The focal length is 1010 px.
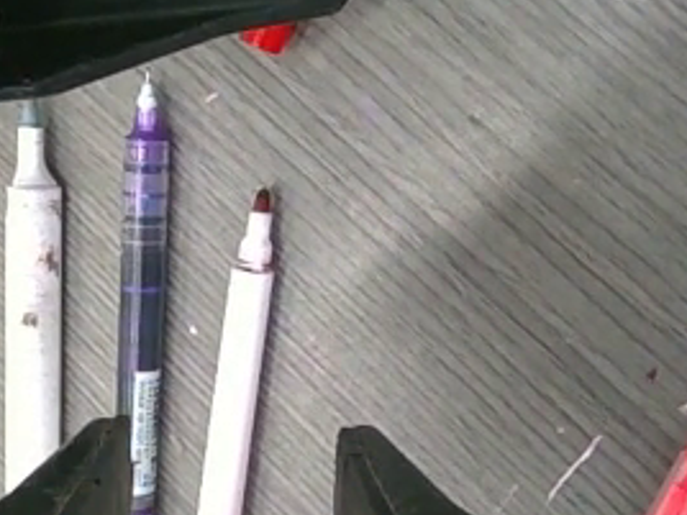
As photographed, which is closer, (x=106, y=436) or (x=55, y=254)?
(x=106, y=436)

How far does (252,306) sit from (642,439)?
0.08 metres

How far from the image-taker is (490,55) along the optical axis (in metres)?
0.20

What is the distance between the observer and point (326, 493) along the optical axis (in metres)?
0.22

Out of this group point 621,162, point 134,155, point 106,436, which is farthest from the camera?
point 134,155

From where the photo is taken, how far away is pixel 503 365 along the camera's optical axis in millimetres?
203

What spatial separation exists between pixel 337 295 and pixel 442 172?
0.03 m

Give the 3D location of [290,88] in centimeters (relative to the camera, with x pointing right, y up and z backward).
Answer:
(-1.1, 3.4, -20.9)

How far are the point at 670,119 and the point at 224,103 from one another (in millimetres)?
88

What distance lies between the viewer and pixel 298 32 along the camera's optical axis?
20.7cm

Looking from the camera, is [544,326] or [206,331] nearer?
[544,326]

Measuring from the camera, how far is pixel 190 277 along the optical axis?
0.22 meters

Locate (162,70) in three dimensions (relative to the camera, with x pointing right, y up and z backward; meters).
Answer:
(-0.039, 0.040, -0.217)

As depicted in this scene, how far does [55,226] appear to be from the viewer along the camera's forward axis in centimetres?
22.5

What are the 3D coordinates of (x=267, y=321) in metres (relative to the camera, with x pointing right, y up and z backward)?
(-0.017, -0.014, -0.217)

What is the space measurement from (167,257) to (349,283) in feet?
0.14

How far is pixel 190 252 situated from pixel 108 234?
0.070 feet

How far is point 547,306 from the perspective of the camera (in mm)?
199

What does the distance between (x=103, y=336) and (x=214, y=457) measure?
0.04 m

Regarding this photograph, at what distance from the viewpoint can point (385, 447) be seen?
0.429 feet

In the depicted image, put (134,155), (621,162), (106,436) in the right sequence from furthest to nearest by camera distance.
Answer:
(134,155) > (621,162) > (106,436)

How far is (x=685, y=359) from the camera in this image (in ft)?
0.63

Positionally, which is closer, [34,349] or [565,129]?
[565,129]
